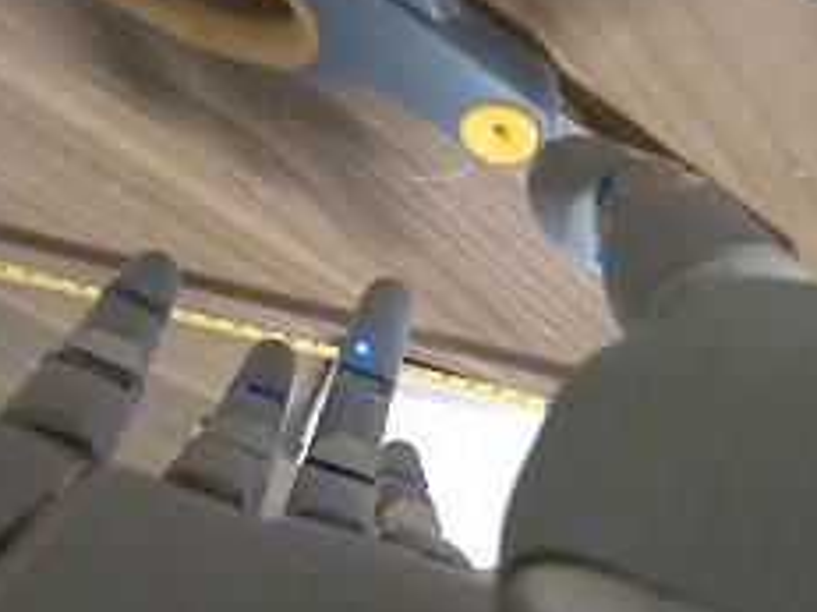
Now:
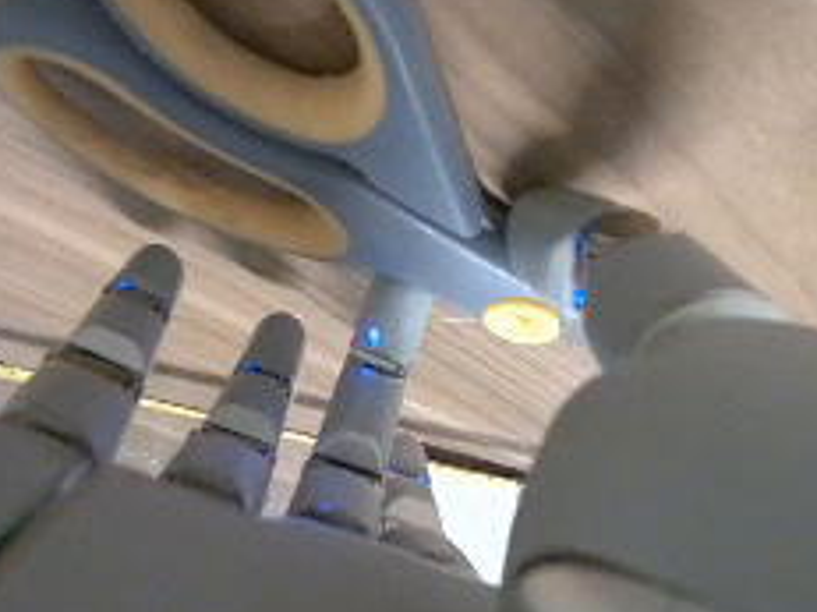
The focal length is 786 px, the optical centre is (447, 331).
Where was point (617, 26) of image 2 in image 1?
out of view
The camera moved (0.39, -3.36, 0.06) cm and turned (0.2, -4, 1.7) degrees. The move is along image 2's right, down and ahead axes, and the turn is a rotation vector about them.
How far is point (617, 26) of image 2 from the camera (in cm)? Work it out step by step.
In image 1: out of view, so can't triangulate
Depth ≈ 10.9 cm
